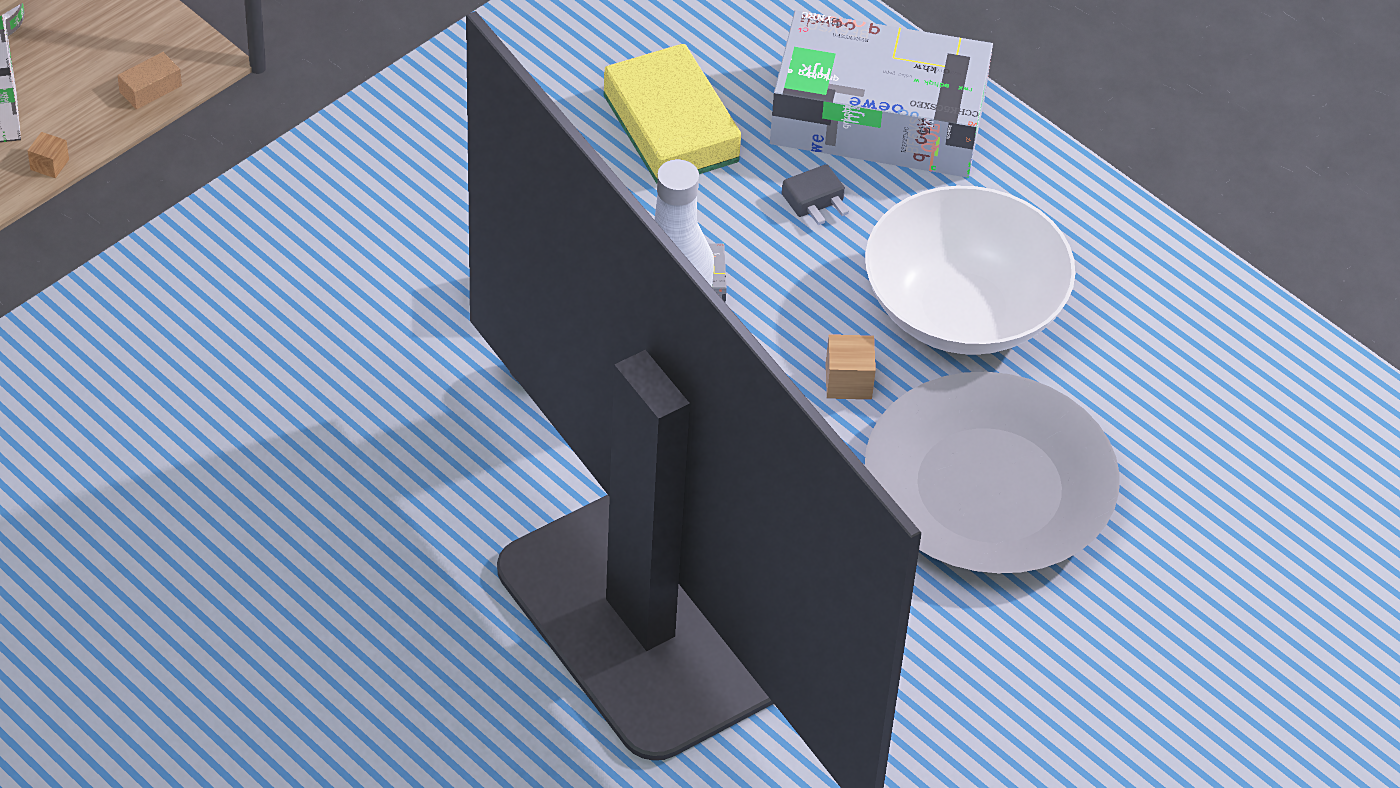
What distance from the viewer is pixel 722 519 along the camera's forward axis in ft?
7.962

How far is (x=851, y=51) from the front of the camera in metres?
2.909

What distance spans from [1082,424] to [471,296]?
18.80 inches

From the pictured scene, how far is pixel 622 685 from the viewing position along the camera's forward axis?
8.420 ft

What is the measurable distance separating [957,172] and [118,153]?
1.345 m

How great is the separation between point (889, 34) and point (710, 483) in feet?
2.086

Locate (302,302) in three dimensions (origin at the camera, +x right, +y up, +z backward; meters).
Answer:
(-0.312, 0.072, -2.796)

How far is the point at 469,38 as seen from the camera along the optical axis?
8.064ft

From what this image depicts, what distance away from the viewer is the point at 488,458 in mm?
2705

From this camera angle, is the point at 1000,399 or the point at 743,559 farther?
the point at 1000,399

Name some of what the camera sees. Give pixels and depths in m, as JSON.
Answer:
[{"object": "plate", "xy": [995, 471], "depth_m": 2.712}, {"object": "plug", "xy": [814, 193], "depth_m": 2.866}]

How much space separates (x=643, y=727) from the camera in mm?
2544

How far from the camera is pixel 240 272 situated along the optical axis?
9.228 ft

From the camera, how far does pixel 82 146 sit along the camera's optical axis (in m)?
3.941

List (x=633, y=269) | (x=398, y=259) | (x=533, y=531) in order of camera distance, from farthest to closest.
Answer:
(x=398, y=259)
(x=533, y=531)
(x=633, y=269)

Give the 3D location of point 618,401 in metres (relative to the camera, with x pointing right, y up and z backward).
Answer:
(-0.056, -0.005, -2.427)

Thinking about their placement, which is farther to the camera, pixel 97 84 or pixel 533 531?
pixel 97 84

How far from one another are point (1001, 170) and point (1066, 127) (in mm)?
1134
